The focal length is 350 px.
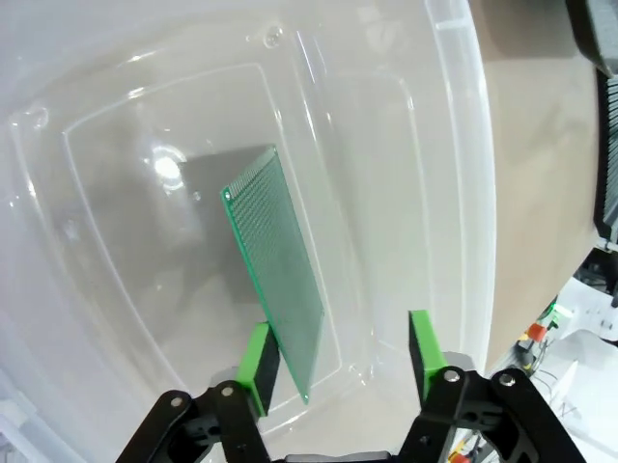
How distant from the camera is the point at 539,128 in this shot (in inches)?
13.48

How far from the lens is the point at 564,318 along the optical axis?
773mm

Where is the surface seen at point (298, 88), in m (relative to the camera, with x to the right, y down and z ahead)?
(-0.006, -0.087, 0.192)

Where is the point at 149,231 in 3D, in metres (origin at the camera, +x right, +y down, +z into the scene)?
(-0.085, -0.003, 0.175)

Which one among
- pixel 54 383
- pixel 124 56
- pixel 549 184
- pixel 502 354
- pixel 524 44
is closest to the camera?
pixel 124 56

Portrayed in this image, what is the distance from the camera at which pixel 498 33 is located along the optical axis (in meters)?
0.269

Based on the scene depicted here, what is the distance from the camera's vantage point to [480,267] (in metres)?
0.158

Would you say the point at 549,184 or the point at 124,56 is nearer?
the point at 124,56

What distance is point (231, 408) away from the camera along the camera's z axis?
0.096 m

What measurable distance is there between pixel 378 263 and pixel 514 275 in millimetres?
269

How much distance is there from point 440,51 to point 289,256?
0.120 m

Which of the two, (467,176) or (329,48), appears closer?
(467,176)

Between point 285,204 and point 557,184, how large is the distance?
16.63 inches

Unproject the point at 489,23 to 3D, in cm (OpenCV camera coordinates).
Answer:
(17.2, -20.3, 25.9)

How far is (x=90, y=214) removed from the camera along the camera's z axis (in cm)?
15.6

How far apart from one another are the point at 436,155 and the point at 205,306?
0.504 feet

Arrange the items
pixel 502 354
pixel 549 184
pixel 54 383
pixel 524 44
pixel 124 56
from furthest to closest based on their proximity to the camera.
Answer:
pixel 502 354
pixel 549 184
pixel 524 44
pixel 54 383
pixel 124 56

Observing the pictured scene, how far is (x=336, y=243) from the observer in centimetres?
23.5

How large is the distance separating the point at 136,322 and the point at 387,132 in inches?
6.89

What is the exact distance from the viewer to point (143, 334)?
18.7cm

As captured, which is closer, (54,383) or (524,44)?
(54,383)

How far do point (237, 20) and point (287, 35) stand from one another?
0.031m

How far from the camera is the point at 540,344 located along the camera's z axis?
85.3 cm
